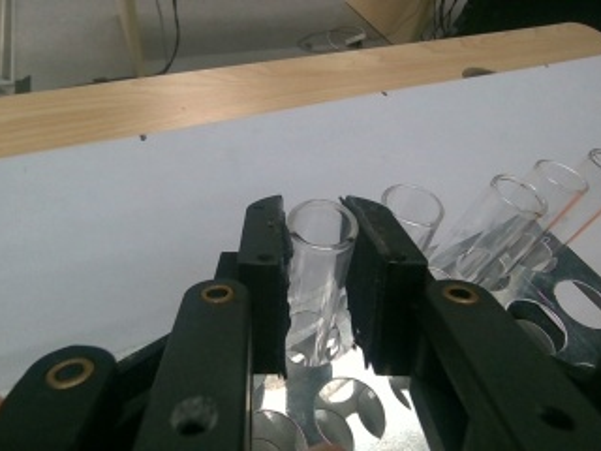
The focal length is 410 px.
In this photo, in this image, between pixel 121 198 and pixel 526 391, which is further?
pixel 121 198

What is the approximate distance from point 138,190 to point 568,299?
21.9cm

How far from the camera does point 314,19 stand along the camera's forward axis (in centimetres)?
199.4

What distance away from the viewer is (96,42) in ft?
5.426

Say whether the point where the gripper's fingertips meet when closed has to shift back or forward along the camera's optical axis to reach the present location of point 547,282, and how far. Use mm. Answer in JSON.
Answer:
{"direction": "forward", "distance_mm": 34}

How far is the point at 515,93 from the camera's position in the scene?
0.383 metres

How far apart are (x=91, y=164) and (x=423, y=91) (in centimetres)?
27.6

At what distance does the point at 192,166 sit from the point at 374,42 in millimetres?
1882

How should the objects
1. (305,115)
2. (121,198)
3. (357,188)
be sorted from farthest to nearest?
(305,115) > (357,188) > (121,198)

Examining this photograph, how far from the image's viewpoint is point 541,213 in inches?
4.78

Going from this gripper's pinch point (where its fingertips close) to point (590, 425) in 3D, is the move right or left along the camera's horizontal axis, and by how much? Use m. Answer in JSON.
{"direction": "right", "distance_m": 0.032}

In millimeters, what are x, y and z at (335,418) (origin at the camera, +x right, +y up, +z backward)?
(8, -43, -92)

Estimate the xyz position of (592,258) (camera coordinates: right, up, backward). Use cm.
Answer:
(18.0, -2.0, -26.3)

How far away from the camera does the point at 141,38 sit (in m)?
1.593

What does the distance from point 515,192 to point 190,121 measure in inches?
10.33

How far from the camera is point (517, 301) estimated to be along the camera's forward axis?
13.8 centimetres

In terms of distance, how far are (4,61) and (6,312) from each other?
176.9 centimetres

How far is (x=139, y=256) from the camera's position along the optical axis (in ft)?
0.703

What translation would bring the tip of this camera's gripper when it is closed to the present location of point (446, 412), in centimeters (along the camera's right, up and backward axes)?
(2.3, -2.4, 4.3)

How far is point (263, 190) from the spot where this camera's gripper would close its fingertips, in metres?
0.148

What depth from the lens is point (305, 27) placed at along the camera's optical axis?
1.933 metres

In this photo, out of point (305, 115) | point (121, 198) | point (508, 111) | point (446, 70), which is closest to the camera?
point (121, 198)

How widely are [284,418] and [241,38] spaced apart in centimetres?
192.2

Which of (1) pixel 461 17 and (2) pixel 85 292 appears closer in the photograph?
(2) pixel 85 292

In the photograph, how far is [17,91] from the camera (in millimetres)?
1367

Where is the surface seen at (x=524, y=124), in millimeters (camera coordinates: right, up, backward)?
(186, 84, -352)
